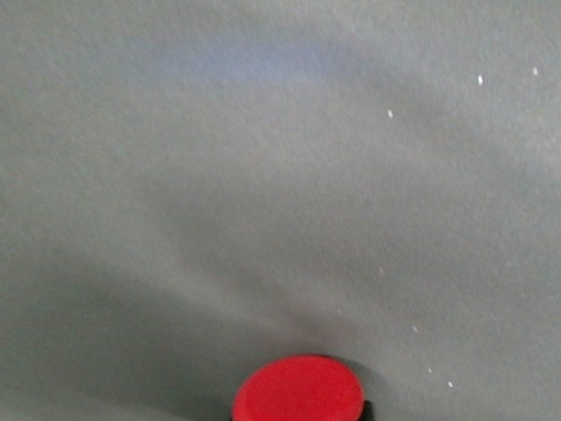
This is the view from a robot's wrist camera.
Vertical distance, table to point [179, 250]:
0.00 m
